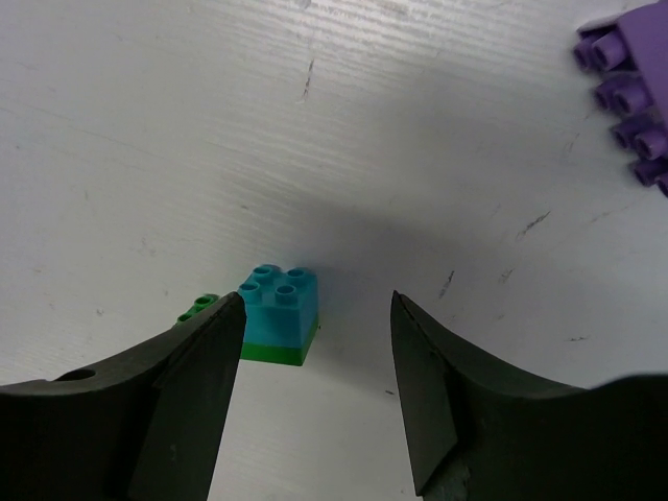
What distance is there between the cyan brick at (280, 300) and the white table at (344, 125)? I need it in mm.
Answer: 75 mm.
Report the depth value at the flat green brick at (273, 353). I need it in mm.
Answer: 176 mm.
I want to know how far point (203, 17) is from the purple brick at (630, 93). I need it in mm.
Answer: 150 mm.
